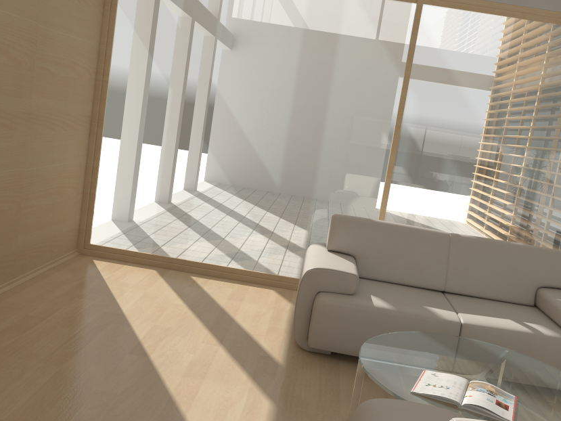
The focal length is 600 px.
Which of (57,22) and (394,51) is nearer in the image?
(57,22)

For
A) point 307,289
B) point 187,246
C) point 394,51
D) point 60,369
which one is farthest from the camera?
point 187,246

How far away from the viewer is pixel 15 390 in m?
2.90

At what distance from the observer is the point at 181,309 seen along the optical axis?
440 cm

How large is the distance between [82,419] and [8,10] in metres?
2.52

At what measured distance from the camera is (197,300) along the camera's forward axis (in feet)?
15.3

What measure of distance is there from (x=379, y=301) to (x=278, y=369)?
786mm

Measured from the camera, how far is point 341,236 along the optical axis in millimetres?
4395

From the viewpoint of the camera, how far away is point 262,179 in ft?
17.3

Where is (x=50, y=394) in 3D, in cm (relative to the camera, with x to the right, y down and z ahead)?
(-110, 88, 292)

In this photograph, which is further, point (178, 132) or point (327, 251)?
point (178, 132)

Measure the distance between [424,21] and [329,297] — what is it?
8.50 ft

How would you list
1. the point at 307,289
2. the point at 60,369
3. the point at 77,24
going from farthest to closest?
1. the point at 77,24
2. the point at 307,289
3. the point at 60,369

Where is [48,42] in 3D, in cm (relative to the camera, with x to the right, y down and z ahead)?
(-165, -119, 430)

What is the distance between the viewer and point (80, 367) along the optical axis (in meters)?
3.24

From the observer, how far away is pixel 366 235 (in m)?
4.40

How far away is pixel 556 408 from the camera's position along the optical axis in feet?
8.91

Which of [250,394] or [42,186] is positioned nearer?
[250,394]

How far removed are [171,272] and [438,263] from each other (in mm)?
2343

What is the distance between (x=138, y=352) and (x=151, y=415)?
2.43ft

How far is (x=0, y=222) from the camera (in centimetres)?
406

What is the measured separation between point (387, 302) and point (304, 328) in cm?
56

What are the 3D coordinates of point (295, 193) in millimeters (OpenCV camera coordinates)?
(132, -152, 5281)
